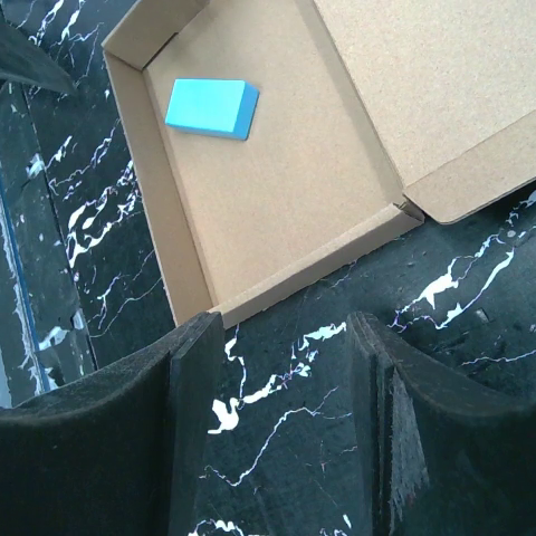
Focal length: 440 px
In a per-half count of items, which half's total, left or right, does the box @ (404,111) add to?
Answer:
right
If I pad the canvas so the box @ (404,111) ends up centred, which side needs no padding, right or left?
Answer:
left
